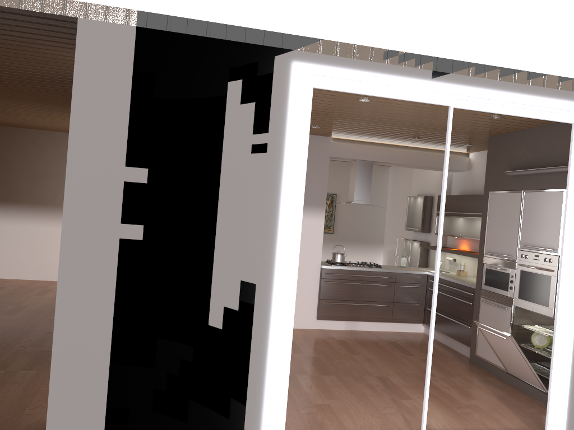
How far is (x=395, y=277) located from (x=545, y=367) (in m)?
2.34

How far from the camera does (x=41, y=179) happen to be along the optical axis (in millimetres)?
8922

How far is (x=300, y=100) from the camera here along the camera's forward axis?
3320 millimetres

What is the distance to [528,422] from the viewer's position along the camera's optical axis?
13.9 feet

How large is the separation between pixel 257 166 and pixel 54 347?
66.5 inches

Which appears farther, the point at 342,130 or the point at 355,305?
the point at 355,305

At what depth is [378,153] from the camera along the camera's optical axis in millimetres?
7083

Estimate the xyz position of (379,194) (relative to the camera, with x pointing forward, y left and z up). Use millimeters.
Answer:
(10223, -1896, 421)

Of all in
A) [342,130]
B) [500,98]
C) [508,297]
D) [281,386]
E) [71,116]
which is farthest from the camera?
[342,130]

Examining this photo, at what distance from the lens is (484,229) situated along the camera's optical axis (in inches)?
231

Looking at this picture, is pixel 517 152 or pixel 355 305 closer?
pixel 517 152

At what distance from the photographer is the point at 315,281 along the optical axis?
695 centimetres

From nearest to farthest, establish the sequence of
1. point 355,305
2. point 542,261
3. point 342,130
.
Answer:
point 542,261 < point 342,130 < point 355,305

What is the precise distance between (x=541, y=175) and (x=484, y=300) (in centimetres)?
159

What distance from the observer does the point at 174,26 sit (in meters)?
3.14

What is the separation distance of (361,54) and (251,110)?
854mm

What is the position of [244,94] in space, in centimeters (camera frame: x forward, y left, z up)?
(324, 28, 78)

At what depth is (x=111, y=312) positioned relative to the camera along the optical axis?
311 cm

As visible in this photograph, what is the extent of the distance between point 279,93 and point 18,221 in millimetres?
7378

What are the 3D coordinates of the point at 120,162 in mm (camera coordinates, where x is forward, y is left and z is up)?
(3097, 1039, 327)

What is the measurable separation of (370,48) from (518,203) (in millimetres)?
2888

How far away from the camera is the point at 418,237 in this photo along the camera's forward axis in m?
8.46

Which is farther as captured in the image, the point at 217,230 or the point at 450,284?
the point at 450,284
